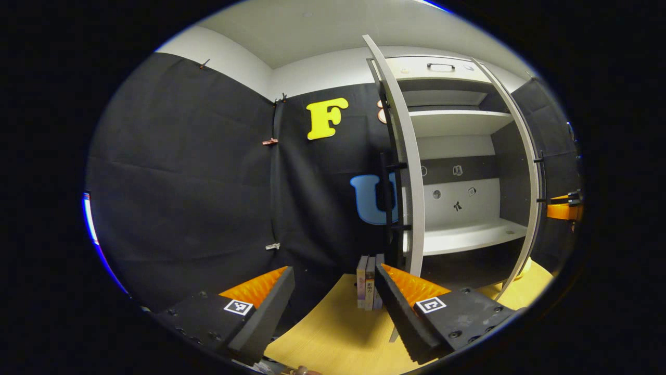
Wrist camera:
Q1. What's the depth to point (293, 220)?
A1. About 95.7 cm.

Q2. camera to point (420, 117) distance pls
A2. That's 42.5 cm.

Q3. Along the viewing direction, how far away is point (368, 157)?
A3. It's roughly 92.8 cm from the lens.

